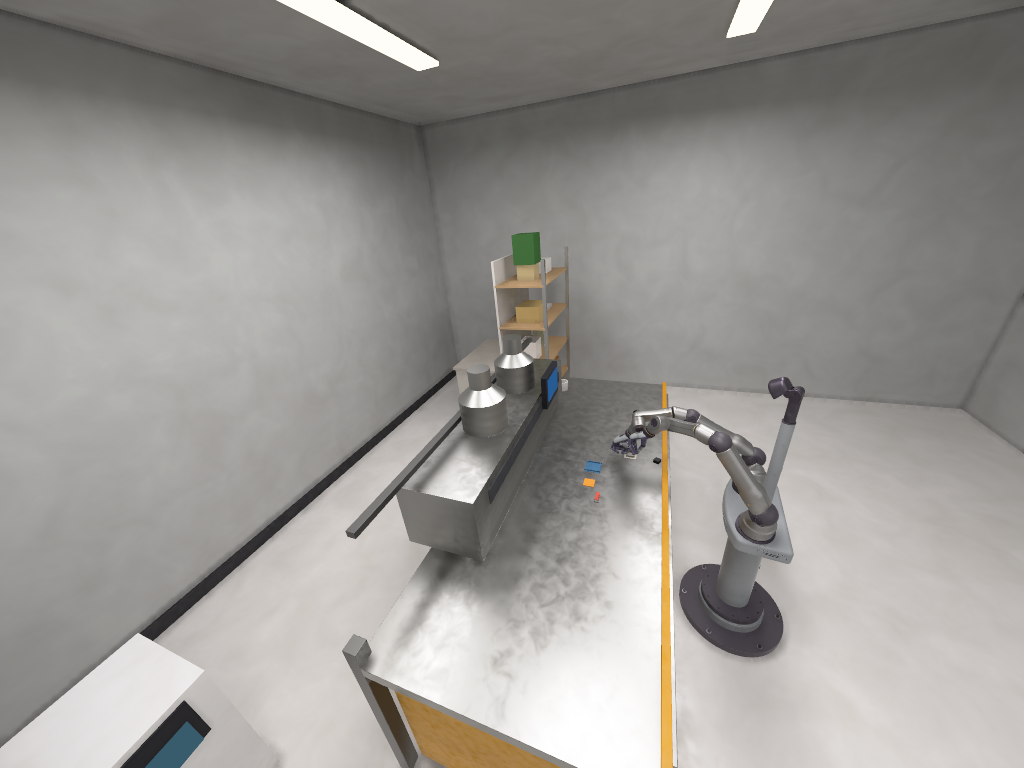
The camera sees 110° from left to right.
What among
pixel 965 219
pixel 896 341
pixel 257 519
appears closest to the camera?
pixel 257 519

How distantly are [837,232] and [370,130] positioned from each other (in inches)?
188.51

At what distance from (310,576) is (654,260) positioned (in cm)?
451.1

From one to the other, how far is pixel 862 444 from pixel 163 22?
5.89 m

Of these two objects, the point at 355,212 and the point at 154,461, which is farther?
the point at 355,212

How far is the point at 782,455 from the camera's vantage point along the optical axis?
164.9 cm

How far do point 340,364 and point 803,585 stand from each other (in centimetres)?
407.6

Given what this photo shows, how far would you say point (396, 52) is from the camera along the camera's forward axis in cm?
233.2

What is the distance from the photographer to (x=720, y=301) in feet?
13.59

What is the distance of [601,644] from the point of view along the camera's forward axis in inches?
50.81

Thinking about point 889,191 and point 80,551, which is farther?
point 889,191

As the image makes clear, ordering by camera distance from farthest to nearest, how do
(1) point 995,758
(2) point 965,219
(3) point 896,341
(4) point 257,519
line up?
(3) point 896,341 > (2) point 965,219 > (4) point 257,519 > (1) point 995,758

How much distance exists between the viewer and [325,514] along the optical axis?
3.20m

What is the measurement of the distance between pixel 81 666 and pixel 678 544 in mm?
3737

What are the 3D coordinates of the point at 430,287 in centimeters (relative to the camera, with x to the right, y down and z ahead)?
(-111.9, -132.4, 494.8)

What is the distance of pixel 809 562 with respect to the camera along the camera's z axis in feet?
7.93

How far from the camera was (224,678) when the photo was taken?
6.841 feet

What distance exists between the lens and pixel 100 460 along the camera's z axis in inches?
81.06

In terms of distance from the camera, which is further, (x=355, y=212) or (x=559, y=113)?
(x=559, y=113)

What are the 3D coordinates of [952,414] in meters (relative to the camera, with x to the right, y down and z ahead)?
(4.554, 0.315, 3.727)

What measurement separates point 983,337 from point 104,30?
7017 millimetres

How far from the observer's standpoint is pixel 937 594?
216.7 cm

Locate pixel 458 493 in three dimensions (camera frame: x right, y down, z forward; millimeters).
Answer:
(-229, 469, 1545)
